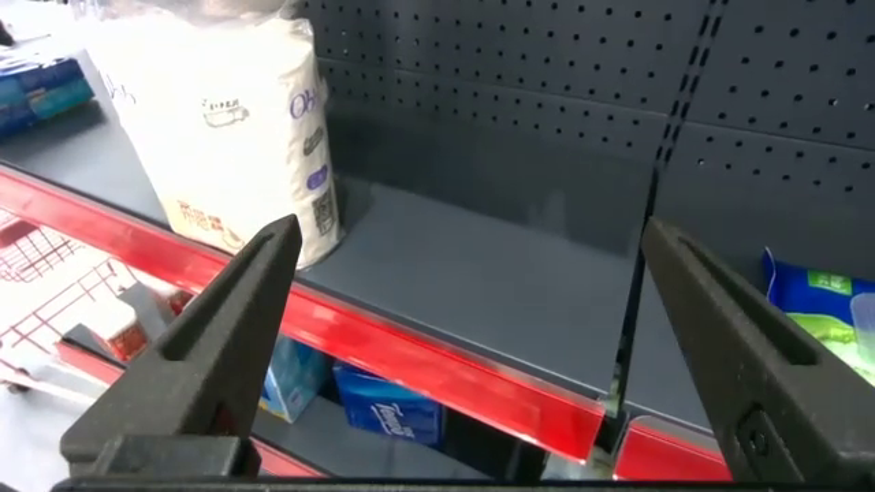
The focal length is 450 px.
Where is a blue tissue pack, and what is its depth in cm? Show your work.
Position in the image: (390, 410)
Endpoints: (339, 390), (442, 430)
Apparent size = √((442 - 339)² + (430 - 390)²) = 110 px
Physical size ≈ 14.2 cm
Distance = focal length × physical size / apparent size = 450 × 14.2 / 110 = 58.1 cm
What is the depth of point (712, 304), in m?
0.090
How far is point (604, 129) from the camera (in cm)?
47.9
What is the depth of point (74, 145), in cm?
51.0
